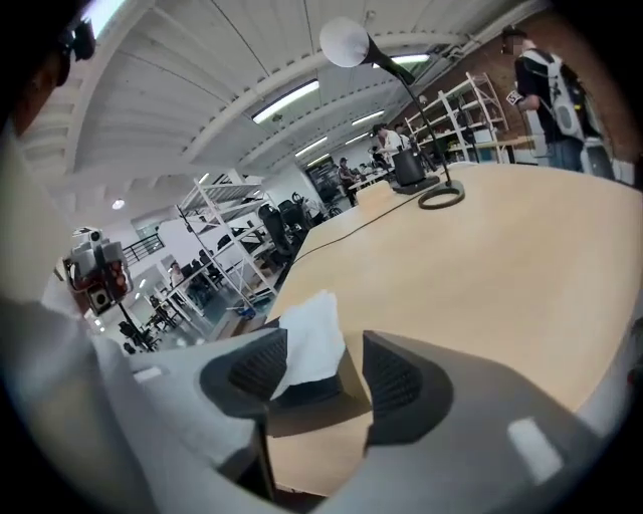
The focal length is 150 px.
[request] nearer the camera? the spot at pixel (237, 164) or the spot at pixel (313, 135)
[reply] the spot at pixel (237, 164)
[request] Find the distance between the spot at pixel (237, 164) and the spot at pixel (313, 135). (in m)
[reply] roughly 2.52 meters
[request] Say the depth of the spot at pixel (349, 312). (in m)
[reply] roughly 0.23 meters
[request] Which one is closer up, the spot at pixel (322, 228) or the spot at pixel (297, 224)?
[reply] the spot at pixel (322, 228)
[request] What is the distance between the spot at pixel (322, 228) and the spot at pixel (440, 144), measured point to point (m)?
[reply] roughly 4.36 meters
